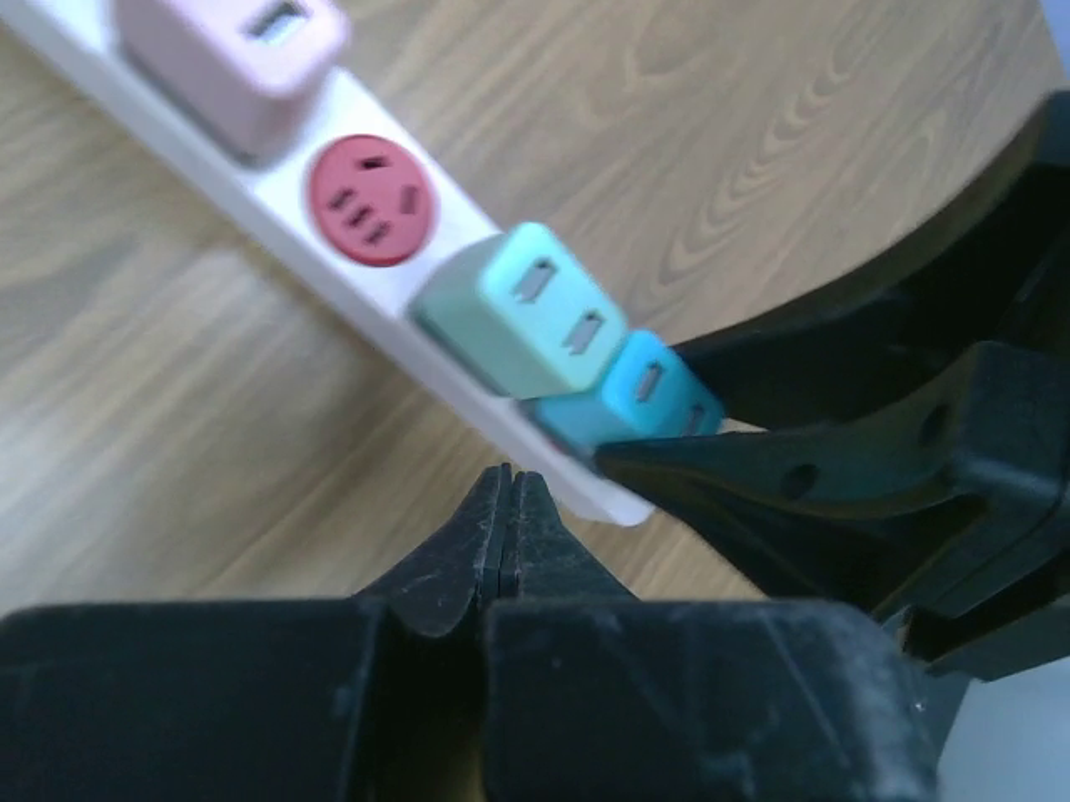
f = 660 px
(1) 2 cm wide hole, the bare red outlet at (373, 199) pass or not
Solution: No
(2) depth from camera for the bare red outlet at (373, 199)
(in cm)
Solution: 17.3 cm
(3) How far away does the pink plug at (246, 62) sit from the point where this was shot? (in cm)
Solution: 13.0 cm
